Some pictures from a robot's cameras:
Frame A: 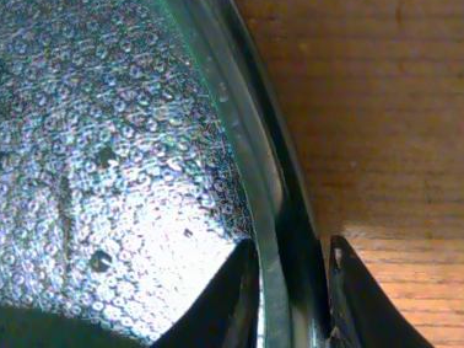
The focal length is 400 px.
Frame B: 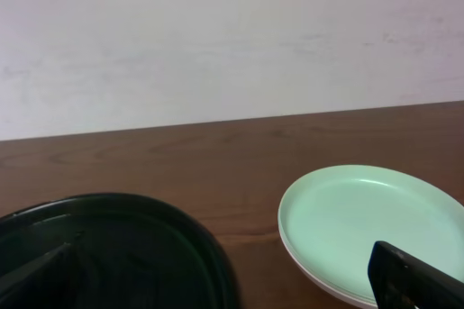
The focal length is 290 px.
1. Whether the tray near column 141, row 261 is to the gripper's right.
no
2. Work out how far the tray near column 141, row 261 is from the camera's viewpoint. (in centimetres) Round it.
31 cm
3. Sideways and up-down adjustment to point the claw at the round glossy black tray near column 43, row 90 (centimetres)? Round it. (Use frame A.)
left by 6 cm, up by 4 cm
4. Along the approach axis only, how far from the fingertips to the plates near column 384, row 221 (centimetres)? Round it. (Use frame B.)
19 cm
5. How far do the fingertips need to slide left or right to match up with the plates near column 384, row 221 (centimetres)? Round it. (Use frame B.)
right by 18 cm
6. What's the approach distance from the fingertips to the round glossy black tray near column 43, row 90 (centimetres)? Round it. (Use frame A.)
2 cm
